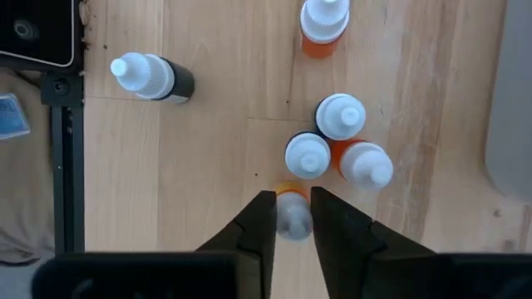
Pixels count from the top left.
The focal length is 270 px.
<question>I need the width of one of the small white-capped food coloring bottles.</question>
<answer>0.018 metres wide.</answer>
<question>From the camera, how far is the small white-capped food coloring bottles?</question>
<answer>That's 0.090 metres.</answer>
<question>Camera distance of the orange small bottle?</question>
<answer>Roughly 0.098 metres.</answer>
